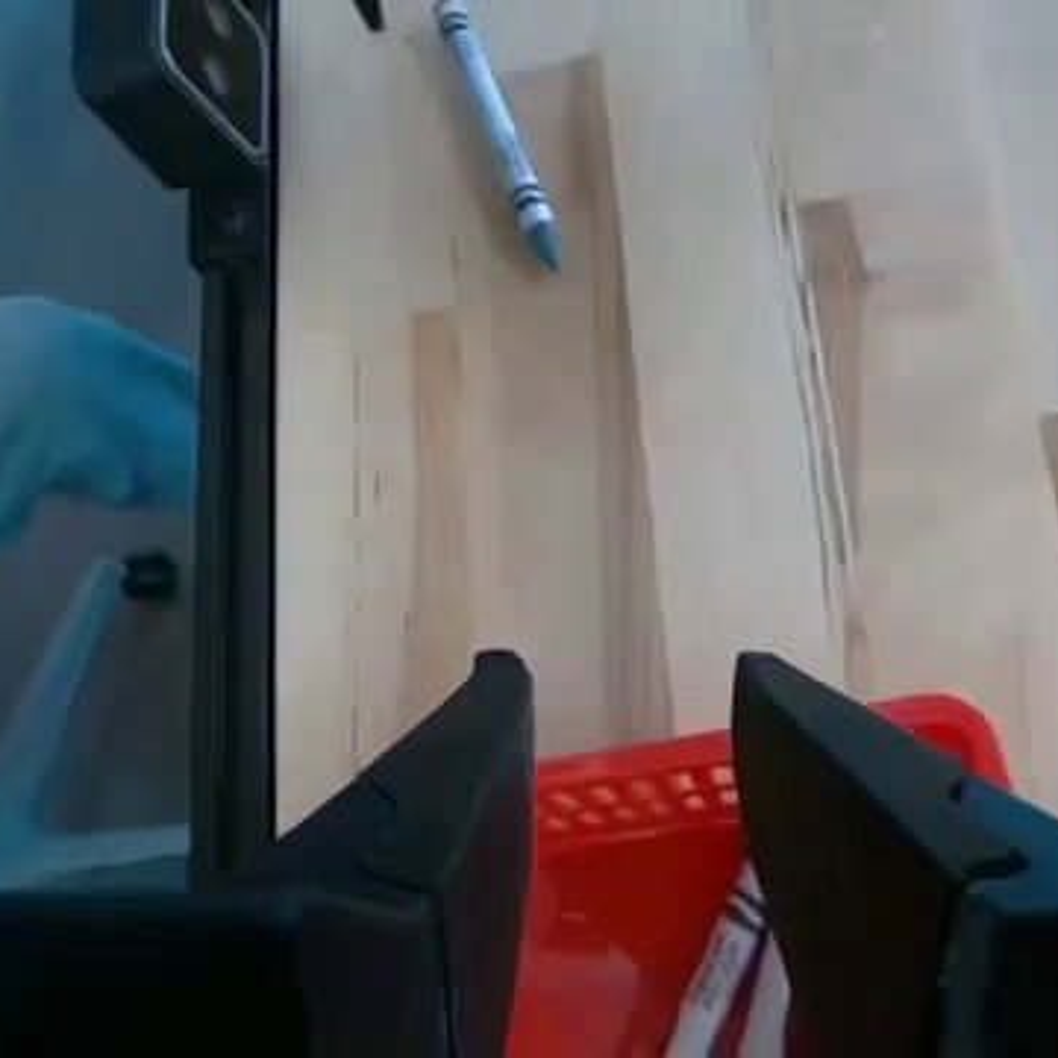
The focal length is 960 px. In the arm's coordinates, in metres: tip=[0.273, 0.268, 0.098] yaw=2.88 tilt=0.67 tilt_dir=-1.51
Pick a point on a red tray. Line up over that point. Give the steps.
Red tray: at (624, 809)
Spot straight below the gripper: (698, 724)
Offset right in the picture ≈ -0.018 m
Offset up in the picture ≈ -0.014 m
Picture right, in the arm's axes = (cos(yaw), sin(yaw)) = (cos(2.88), sin(2.88)) = (-0.966, 0.259)
Picture up, in the arm's axes = (-sin(yaw), cos(yaw)) = (-0.259, -0.966)
Move = offset right × picture right + offset up × picture up = -0.018 × (-0.966, 0.259) + (-0.014) × (-0.259, -0.966) = (0.021, 0.009) m
Target = tip + move = (0.273, 0.268) + (0.021, 0.009) = (0.294, 0.277) m
Distance to move = √(0.021² + 0.009²) = 0.023 m
Lined up to begin with (within 0.02 m)? 0.023 ≥ 0.02, so no
